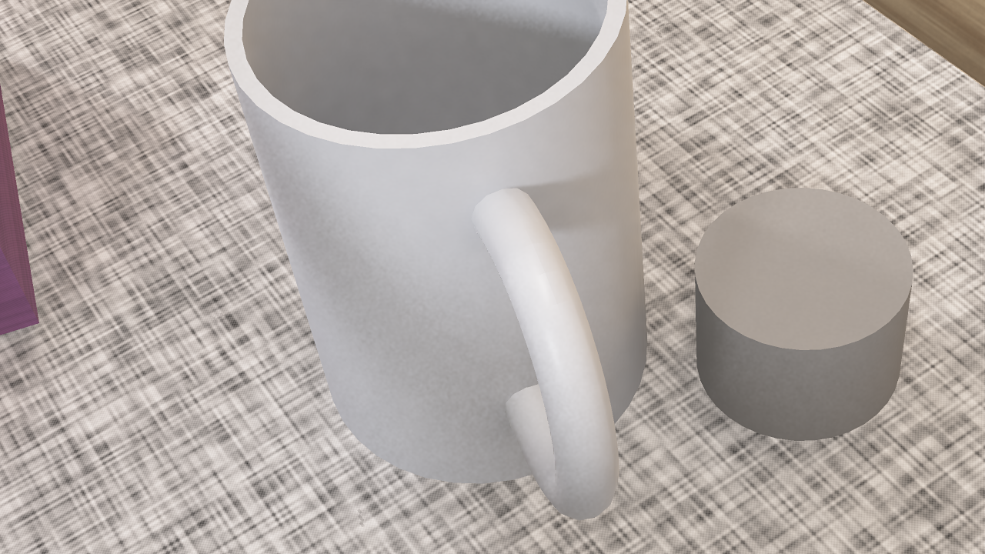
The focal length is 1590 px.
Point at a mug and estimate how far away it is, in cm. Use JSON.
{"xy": [437, 213], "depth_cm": 24.6}
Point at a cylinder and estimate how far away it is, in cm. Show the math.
Position in the image: (801, 312)
Edge pixels: (804, 188), (804, 440)
Size in the image = 440 - 188 = 252 px
Real size ≈ 4.8 cm
Distance = focal length · real size / size in the image = 1590 · 4.8 / 252 = 30.3 cm
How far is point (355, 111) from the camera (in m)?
0.30
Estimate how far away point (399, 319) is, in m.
0.27
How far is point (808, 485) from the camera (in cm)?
29.5
